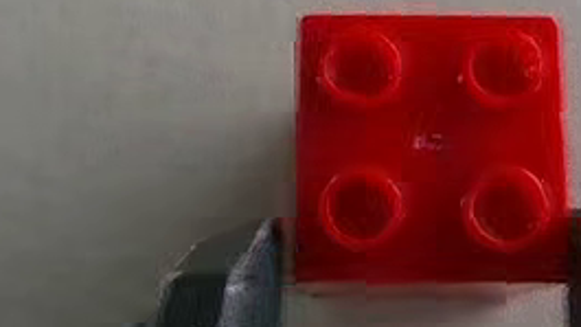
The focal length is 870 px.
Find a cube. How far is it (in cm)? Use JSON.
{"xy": [433, 141], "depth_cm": 9.7}
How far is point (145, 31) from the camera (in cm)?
14.1
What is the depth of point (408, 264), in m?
0.095
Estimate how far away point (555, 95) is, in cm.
9.7
